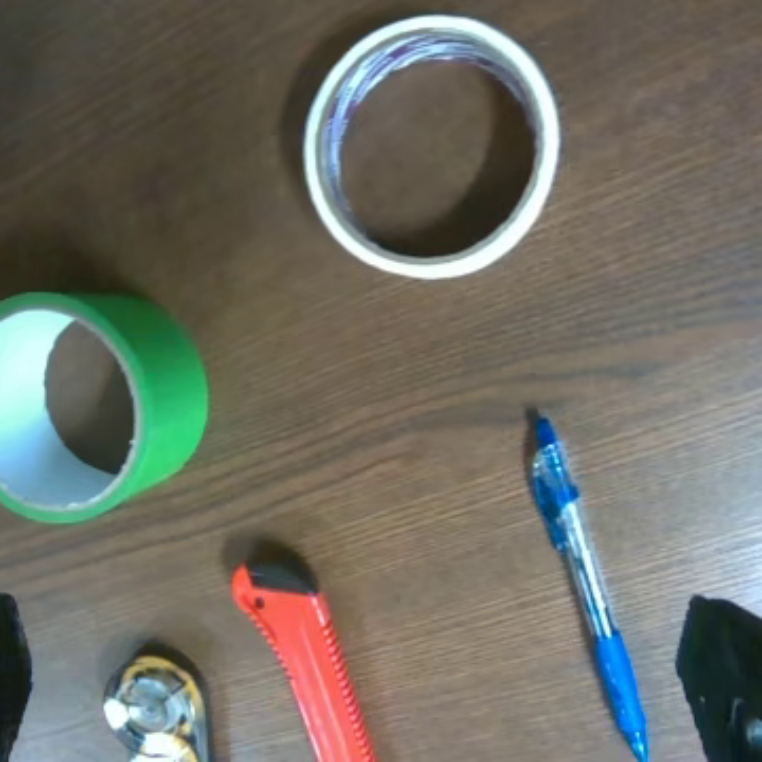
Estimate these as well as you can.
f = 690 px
Q: On a mirror-reversed display of this view, which side of the green tape roll @ 30,473 would the white tape roll @ 430,39 show up on, left or right?
A: left
Q: In a 1x2 grid whose cells are indexed by decreasing x, which cell contains the green tape roll @ 30,473, column 1 or column 0?
A: column 1
